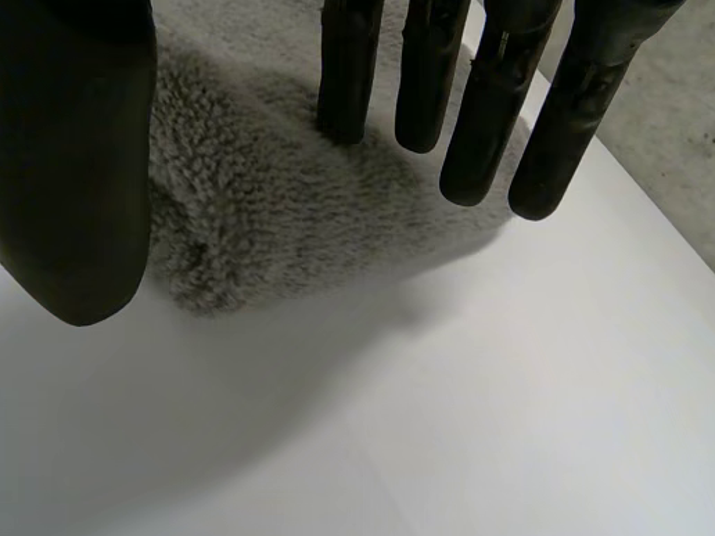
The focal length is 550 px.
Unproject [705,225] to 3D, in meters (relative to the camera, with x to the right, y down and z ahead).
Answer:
(0.353, -0.044, 0.559)

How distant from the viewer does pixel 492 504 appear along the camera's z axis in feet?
0.551

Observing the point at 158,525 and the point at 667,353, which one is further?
the point at 667,353

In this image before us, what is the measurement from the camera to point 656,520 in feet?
0.710

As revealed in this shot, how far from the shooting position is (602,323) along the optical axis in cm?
27.5

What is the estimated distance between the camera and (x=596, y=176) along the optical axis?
478mm

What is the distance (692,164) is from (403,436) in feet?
1.745

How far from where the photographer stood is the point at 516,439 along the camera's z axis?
0.189 metres

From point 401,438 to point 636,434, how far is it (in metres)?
0.141

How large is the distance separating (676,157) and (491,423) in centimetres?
49.7

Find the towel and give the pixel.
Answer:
[265, 180]

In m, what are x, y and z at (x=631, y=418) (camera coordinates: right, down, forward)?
(0.123, 0.068, 0.247)

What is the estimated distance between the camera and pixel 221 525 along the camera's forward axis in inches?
4.57

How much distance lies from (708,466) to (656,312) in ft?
0.374

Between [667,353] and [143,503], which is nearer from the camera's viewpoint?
[143,503]

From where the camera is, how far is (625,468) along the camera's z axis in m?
0.224

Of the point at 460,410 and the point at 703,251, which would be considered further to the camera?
the point at 703,251

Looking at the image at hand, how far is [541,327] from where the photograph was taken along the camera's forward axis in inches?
9.01
